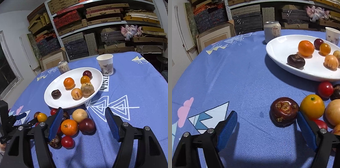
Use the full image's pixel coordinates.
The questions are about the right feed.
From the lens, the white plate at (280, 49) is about 259 mm away.
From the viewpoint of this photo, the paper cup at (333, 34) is 212 mm away.
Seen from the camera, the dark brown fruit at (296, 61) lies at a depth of 177 mm.
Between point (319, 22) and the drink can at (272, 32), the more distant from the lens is point (319, 22).
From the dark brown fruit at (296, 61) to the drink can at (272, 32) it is 178 mm.
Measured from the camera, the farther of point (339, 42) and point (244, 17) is point (244, 17).
